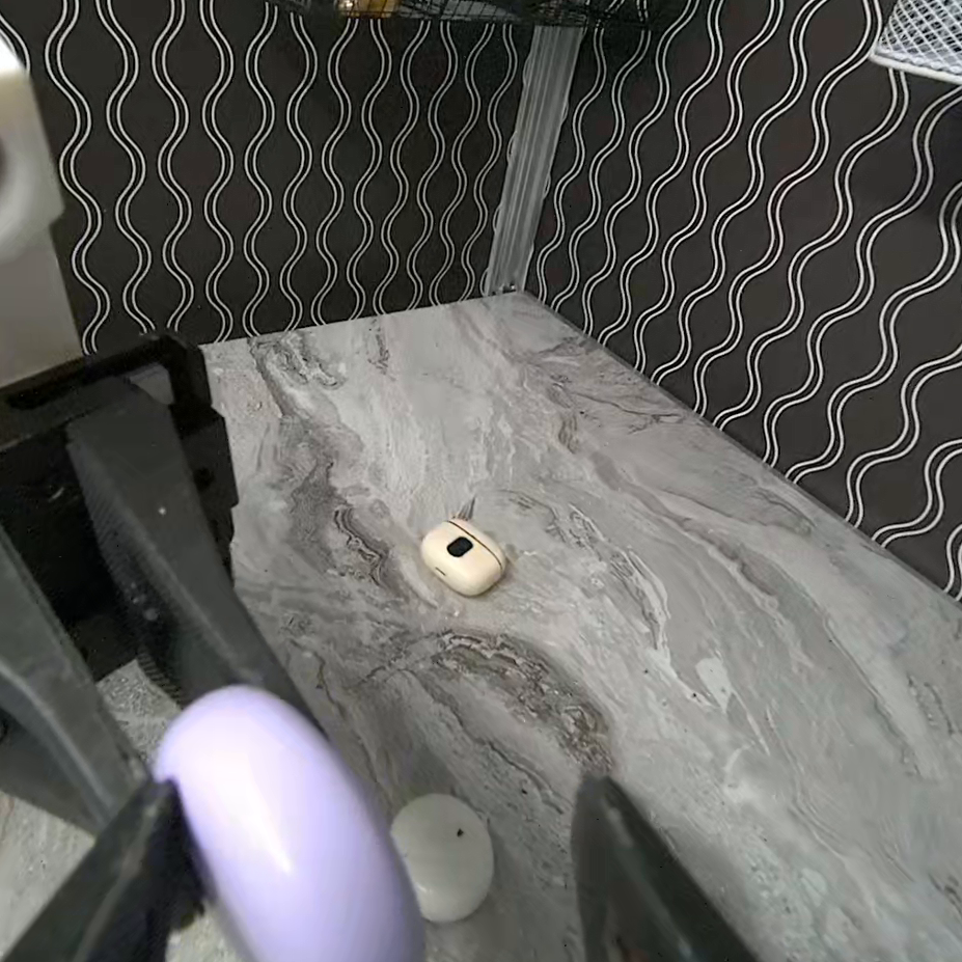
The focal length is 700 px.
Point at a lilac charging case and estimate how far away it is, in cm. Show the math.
Position in the image: (292, 842)
Endpoints: (216, 908), (385, 824)
Size in pixels = √((385 - 216)² + (908 - 824)²) = 189 px
Physical size ≈ 2.3 cm
Distance = focal length × physical size / size in pixels = 700 × 2.3 / 189 = 8.5 cm
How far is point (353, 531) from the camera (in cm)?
49.6
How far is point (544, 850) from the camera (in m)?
0.34
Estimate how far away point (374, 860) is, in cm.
8.6
